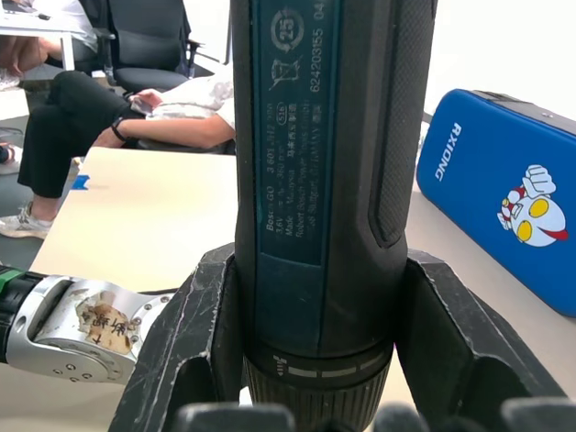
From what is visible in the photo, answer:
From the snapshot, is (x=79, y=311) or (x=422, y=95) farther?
(x=79, y=311)

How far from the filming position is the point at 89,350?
196 millimetres

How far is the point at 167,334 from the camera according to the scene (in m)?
0.061

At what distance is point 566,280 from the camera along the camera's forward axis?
42.3cm

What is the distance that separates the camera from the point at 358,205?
61mm

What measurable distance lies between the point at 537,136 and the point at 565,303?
0.210 meters

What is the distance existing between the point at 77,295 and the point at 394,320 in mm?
203

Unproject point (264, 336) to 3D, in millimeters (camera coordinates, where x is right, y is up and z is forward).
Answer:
(-5, -25, 74)

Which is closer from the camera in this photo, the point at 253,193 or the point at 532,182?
the point at 253,193

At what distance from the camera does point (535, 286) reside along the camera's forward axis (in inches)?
17.99

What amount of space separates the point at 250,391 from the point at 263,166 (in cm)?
6.0

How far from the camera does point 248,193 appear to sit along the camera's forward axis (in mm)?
66

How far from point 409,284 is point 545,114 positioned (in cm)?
56.4

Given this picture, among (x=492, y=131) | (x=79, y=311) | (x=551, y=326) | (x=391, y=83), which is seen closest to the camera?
(x=391, y=83)

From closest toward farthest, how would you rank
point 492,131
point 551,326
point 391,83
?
point 391,83
point 551,326
point 492,131

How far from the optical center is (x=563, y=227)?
0.424m

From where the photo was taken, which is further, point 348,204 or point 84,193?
point 84,193

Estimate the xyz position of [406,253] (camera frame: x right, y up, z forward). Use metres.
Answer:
(0.025, -0.008, 0.075)

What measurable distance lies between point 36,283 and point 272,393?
199 millimetres

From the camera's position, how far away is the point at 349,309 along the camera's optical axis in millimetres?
69

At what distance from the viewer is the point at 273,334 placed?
0.073 m

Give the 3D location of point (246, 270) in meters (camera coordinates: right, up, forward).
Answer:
(-0.008, -0.011, 0.072)

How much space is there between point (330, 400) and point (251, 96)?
0.064m
